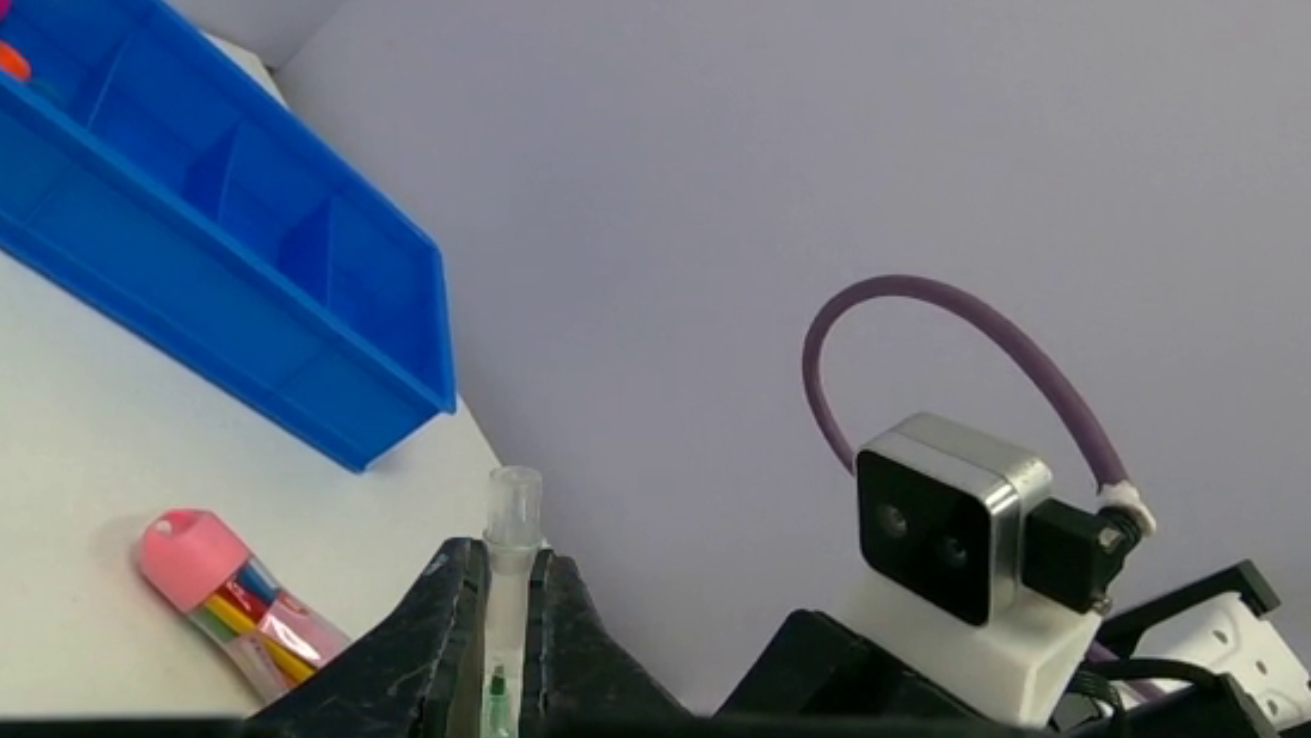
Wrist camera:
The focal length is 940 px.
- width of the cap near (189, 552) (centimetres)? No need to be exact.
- 4 cm
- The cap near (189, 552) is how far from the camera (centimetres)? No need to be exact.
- 43 cm
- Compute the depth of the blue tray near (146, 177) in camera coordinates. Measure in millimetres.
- 459 mm
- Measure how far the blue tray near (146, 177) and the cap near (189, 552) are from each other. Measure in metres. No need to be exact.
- 0.19 m
